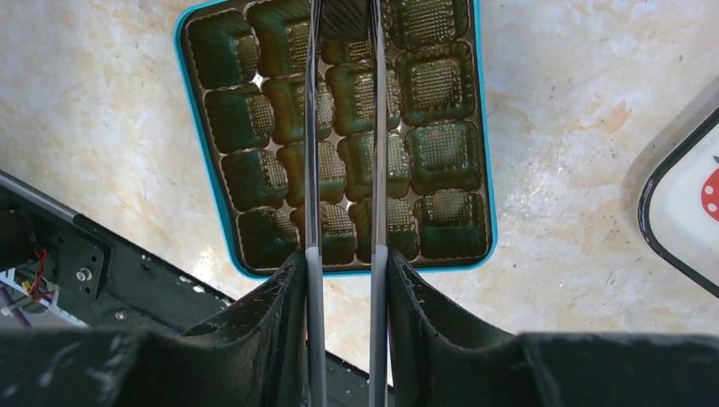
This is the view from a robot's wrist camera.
Sideways move to line up with the tray at (241, 38), please.

left: 7.1 centimeters

Need depth of the tray at (241, 38) from the camera.

23.1 centimeters

